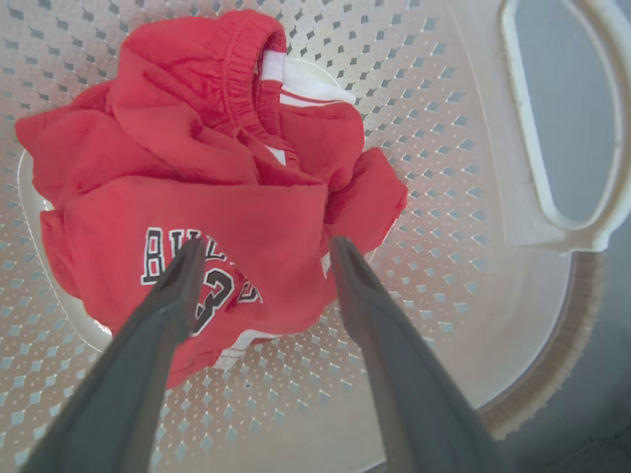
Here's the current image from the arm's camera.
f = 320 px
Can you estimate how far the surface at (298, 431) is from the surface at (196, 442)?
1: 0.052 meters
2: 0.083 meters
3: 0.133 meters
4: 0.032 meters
1
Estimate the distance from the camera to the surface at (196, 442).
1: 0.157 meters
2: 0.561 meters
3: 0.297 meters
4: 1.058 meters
1
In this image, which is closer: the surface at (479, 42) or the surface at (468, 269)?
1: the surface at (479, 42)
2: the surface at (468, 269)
1
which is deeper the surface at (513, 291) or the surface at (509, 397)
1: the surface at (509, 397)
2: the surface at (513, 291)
2
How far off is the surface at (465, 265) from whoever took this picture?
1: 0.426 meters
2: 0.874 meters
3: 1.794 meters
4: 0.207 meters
4
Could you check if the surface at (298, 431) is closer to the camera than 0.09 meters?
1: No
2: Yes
1
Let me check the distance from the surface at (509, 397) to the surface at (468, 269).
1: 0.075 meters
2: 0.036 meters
1
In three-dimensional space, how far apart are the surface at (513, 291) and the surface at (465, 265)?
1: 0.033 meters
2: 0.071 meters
1
